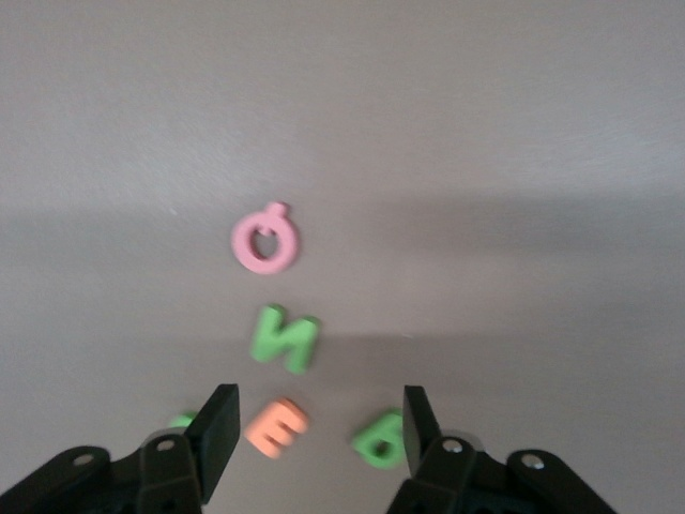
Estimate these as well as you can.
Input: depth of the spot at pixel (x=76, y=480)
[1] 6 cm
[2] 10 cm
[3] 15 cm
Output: [2]
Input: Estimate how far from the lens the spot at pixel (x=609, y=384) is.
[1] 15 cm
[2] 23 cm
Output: [2]
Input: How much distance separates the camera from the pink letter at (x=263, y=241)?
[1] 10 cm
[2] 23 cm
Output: [2]
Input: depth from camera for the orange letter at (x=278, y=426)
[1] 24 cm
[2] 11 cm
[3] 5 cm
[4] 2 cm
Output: [1]
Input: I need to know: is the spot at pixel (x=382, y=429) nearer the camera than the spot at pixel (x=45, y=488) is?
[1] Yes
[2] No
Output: [2]
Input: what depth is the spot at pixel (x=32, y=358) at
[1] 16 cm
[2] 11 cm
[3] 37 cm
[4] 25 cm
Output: [4]
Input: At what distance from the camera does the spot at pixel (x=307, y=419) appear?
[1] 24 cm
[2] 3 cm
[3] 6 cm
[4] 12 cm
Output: [1]
